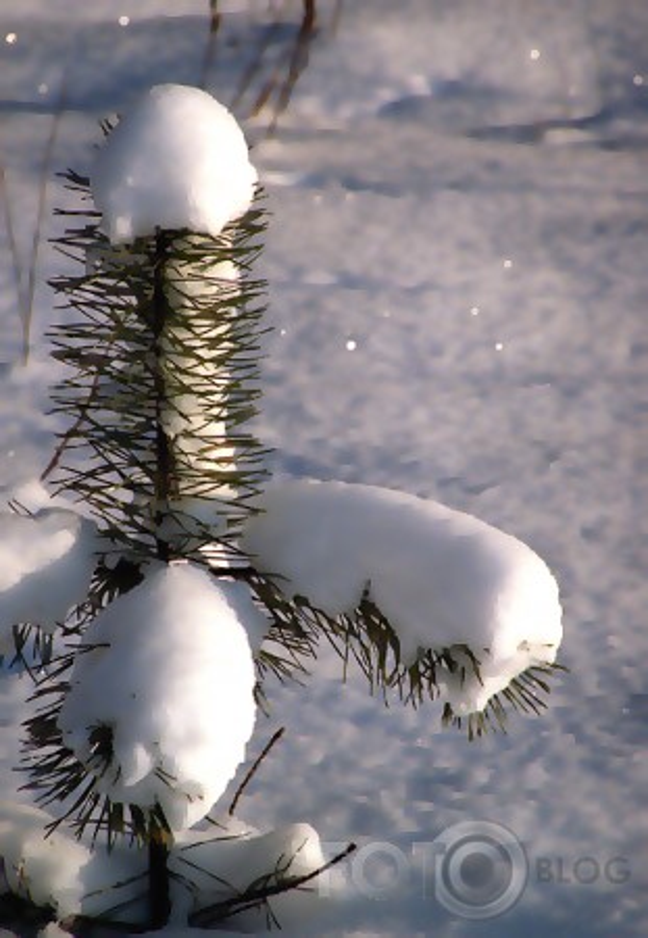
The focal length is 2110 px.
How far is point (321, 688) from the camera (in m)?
1.599
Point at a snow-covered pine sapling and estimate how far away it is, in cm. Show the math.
Position in the image: (226, 517)
Opposite edges: (132, 111), (282, 886)
Size in the image = √((282 − 132)² + (886 − 111)²) = 789 px
True size ≈ 41.5 cm
Distance from the camera = focal length × true size ÷ size in the image = 2110 × 41.5 ÷ 789 = 111.0 cm
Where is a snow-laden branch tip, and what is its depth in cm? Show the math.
Position in the image: (415, 578)
Opposite edges: (261, 503), (557, 645)
Size in the image = √((557 − 261)² + (645 − 503)²) = 328 px
True size ≈ 17.2 cm
Distance from the camera = focal length × true size ÷ size in the image = 2110 × 17.2 ÷ 328 = 110.6 cm
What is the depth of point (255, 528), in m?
1.155
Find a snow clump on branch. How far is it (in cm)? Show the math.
Position in the image: (165, 693)
Opposite edges: (144, 807), (188, 563)
Size in the image = √((188 − 144)² + (807 − 563)²) = 248 px
True size ≈ 12.4 cm
Distance from the camera = focal length × true size ÷ size in the image = 2110 × 12.4 ÷ 248 = 105.5 cm
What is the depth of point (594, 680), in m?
1.640
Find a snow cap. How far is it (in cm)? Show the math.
Position in the image: (173, 167)
Opposite edges: (98, 209), (240, 130)
Size in the image = √((240 − 98)² + (209 − 130)²) = 162 px
True size ≈ 8.2 cm
Distance from the camera = focal length × true size ÷ size in the image = 2110 × 8.2 ÷ 162 = 106.8 cm
